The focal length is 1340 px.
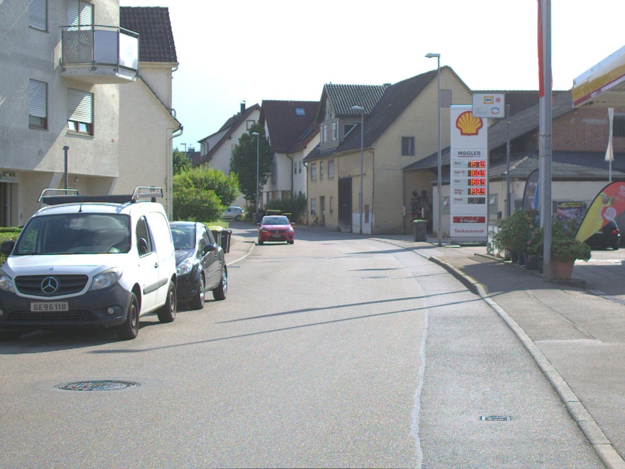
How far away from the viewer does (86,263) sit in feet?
54.8

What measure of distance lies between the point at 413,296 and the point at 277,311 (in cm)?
445

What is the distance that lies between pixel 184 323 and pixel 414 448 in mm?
11066

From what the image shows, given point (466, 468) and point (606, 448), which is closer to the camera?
point (466, 468)

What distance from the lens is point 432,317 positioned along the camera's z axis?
66.8ft

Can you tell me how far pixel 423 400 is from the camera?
11311 mm

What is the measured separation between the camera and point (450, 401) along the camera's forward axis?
11259mm

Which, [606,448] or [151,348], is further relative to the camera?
[151,348]

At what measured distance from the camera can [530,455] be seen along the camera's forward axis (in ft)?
28.5

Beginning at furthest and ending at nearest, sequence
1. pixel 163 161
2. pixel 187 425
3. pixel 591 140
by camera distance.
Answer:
pixel 591 140, pixel 163 161, pixel 187 425

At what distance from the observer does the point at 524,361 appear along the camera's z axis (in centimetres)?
1417

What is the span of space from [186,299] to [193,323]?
40 cm

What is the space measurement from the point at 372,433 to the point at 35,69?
29.5m

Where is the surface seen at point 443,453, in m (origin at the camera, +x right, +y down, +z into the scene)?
(0.85, 1.42, 8.76)

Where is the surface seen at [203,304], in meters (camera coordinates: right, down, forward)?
(-1.81, 1.16, 22.19)

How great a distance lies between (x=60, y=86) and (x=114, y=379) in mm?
27158

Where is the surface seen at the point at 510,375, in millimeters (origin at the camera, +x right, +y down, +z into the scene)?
(1921, 1358, 13024)

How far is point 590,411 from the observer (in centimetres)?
1046

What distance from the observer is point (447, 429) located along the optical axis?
9.84 m

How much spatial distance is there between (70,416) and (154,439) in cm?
143

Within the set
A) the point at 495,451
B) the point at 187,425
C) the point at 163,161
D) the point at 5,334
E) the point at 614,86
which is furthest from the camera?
the point at 163,161

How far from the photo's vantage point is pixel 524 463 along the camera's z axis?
27.3 feet

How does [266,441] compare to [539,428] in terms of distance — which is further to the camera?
[539,428]
